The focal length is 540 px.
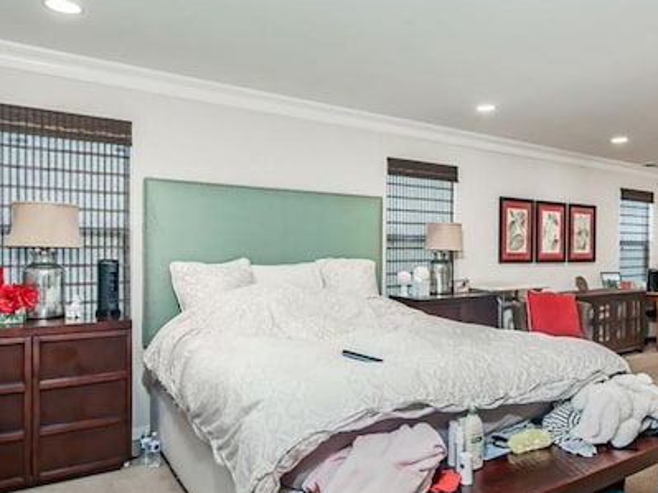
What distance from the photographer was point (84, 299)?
143 inches

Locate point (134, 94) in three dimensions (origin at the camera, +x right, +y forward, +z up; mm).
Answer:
(-1271, 3750, 1001)

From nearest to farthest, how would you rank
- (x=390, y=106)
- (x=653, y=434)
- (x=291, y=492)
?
(x=291, y=492) → (x=653, y=434) → (x=390, y=106)

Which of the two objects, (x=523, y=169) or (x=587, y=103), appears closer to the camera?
(x=587, y=103)

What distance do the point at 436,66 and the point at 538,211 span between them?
10.2 feet

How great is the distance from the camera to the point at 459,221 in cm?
531

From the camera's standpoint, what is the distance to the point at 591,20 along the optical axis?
8.63 feet

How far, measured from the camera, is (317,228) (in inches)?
171

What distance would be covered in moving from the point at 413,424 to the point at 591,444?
869 mm

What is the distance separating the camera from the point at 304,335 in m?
2.92

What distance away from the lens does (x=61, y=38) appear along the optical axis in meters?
3.19

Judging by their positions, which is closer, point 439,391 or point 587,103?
point 439,391

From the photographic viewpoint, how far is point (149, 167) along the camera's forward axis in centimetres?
379

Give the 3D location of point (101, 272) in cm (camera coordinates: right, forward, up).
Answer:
(-138, 348, -17)

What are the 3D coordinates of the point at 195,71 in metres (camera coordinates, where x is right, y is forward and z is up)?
(-0.86, 3.68, 1.14)

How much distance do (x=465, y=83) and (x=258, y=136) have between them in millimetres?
1583

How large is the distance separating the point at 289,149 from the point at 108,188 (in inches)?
52.8

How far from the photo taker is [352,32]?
291 centimetres

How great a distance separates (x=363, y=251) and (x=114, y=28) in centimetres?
242

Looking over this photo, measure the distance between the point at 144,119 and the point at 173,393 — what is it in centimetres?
192

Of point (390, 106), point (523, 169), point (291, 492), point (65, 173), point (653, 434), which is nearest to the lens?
point (291, 492)

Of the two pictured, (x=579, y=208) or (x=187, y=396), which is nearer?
(x=187, y=396)

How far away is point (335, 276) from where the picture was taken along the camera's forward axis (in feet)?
12.9
